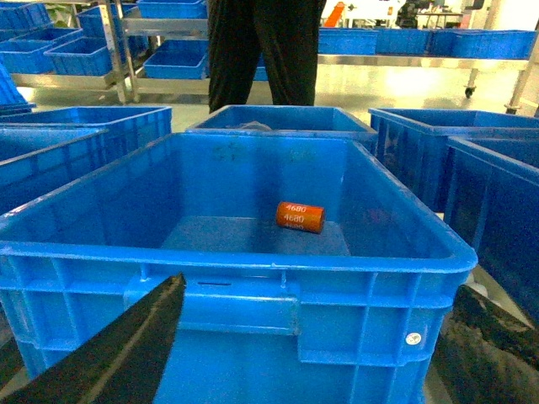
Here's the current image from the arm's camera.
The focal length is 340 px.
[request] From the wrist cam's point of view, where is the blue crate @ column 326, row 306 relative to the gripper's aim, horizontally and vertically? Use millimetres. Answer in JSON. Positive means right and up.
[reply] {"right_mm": 22, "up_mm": -92}
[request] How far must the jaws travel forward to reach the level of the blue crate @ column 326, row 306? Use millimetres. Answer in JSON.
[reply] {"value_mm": 80}
